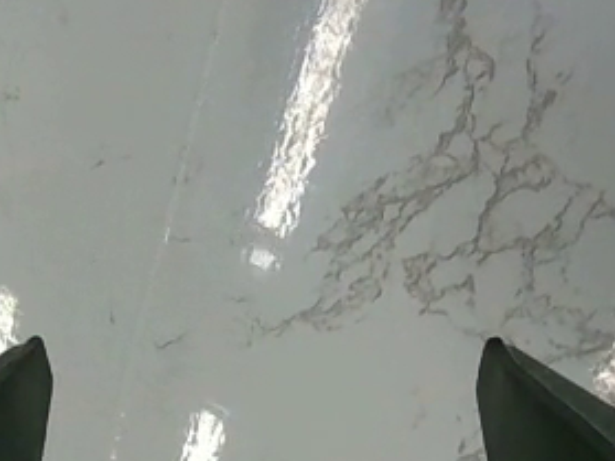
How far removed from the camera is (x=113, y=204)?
27.0 centimetres

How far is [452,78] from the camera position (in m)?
0.219

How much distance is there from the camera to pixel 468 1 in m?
0.212

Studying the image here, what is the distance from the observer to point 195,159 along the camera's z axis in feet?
0.835

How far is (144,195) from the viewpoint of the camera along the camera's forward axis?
26.5 cm

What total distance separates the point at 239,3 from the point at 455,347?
0.365 feet

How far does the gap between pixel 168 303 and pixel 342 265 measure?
0.062m

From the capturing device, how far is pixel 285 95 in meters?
0.238

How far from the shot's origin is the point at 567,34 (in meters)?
0.206

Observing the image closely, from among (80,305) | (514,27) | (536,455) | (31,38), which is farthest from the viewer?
(80,305)

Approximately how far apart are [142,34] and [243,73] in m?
0.034

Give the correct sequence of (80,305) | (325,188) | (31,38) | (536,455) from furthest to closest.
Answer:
(80,305) → (31,38) → (325,188) → (536,455)

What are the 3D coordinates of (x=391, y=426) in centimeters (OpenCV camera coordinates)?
(2.4, 5.8, 25.4)

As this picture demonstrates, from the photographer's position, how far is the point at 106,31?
0.833 feet

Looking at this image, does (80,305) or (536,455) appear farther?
(80,305)

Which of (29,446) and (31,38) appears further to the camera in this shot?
(31,38)

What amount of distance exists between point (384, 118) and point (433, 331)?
6.1cm

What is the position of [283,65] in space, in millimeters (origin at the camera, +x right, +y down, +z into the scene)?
(-7, -45, 236)

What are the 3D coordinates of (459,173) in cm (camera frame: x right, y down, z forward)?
(3.9, -1.5, 22.5)

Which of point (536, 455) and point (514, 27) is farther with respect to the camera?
point (514, 27)

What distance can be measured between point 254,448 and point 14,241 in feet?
0.353

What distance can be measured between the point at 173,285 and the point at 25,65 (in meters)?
0.084

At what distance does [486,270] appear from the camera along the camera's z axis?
23.0 centimetres
